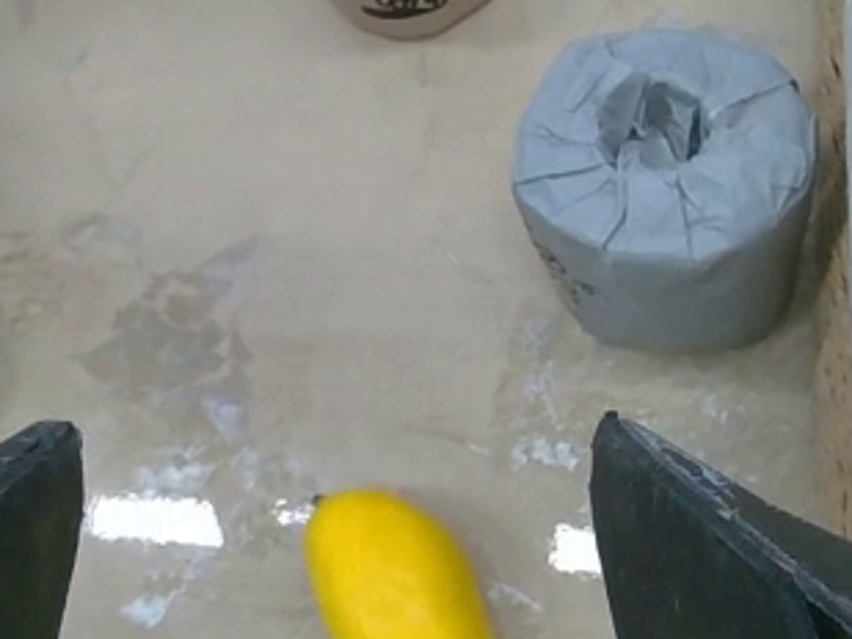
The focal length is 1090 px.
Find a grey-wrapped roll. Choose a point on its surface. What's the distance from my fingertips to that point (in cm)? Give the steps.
Where the fingertips would meet: pixel (331, 442), depth ≈ 14.9 cm
Grey-wrapped roll: pixel (665, 144), depth ≈ 42.1 cm
Forward = object depth - fingertip depth = 42.1 - 14.9 = 27.2 cm
Right of the fingertips ≈ 12.7 cm
Down from the fingertips ≈ -8.3 cm
Distance = sqrt(forward^2 + right^2 + down^2) = sqrt(27.2^2 + 12.7^2 + (-8.3)^2) = 31.1 cm
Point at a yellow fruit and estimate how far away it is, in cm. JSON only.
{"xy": [395, 590], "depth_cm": 43.2}
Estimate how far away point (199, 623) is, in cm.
51.0
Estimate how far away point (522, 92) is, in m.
0.565
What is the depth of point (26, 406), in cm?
58.5
